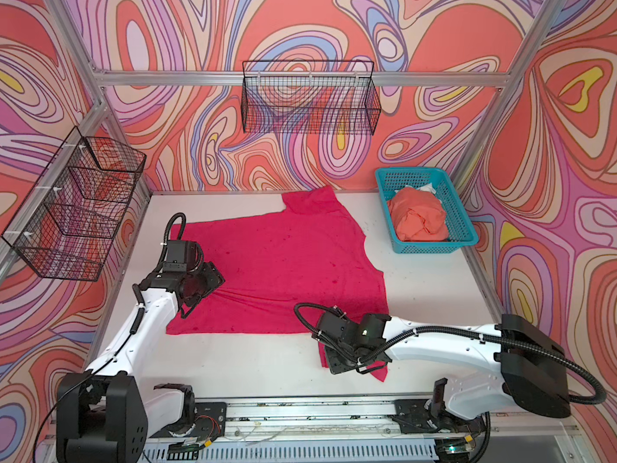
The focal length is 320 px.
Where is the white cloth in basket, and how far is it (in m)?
(430, 190), 1.201 m
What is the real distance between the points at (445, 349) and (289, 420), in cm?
46.0
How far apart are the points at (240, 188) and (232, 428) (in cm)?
81.9
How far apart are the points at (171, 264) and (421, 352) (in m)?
0.50
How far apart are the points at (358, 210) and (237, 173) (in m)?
0.48
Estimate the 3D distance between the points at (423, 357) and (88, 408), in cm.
51.5
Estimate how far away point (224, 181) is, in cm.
124.5
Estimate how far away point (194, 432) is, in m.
0.72
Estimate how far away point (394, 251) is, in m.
1.07
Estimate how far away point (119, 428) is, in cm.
39.8
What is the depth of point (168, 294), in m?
0.56
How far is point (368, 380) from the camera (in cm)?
80.4
